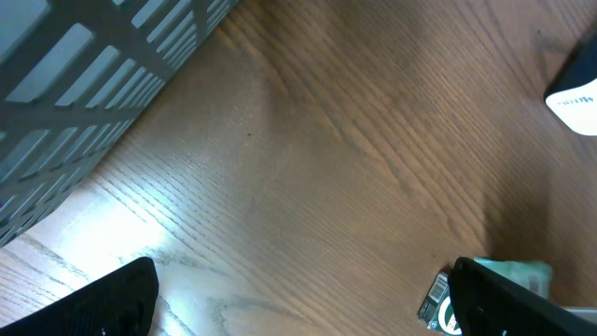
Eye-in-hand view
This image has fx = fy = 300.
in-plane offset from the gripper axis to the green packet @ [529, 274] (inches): right 12.0, then down 9.1
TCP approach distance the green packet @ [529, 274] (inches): 8.9
